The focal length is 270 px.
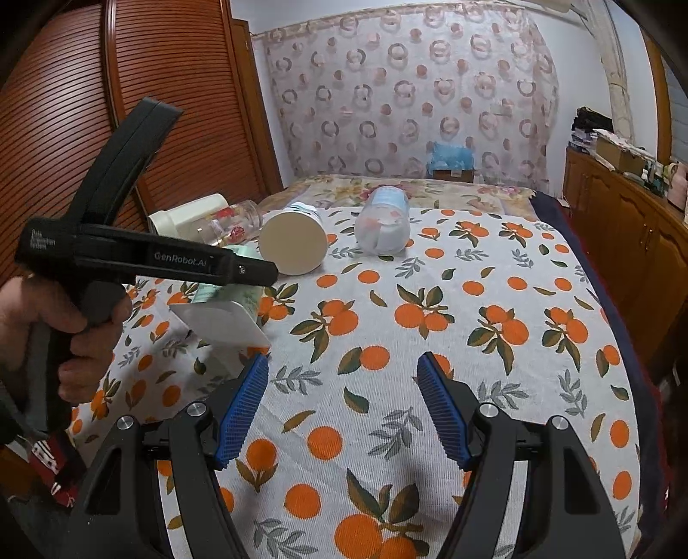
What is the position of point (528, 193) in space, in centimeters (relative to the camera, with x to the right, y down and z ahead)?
(97.4, -50.7, 107.1)

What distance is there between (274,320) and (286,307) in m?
0.018

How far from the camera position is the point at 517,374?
148 millimetres

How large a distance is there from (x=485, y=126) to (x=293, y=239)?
80.36 inches

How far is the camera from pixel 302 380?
17.8 cm

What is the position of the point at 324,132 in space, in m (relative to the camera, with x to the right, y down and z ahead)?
(-0.151, -1.342, 1.970)

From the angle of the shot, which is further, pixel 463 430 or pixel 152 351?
pixel 152 351

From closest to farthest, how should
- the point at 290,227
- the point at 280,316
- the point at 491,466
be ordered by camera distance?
1. the point at 491,466
2. the point at 280,316
3. the point at 290,227

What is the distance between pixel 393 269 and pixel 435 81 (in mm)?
2020

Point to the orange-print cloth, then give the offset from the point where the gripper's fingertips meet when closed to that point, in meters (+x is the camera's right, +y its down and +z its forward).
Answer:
(495, 301), offset (0.133, -0.026, 0.076)

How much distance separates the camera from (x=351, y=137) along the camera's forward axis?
1936mm

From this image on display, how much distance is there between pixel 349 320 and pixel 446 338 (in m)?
0.080

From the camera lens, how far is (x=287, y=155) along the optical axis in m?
2.213

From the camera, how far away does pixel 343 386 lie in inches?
6.69

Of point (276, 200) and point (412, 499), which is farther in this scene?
point (276, 200)

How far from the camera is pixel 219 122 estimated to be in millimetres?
991

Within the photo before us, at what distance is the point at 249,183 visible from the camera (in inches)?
50.79

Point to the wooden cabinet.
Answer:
(624, 241)

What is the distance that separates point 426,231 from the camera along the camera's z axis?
31.7 centimetres
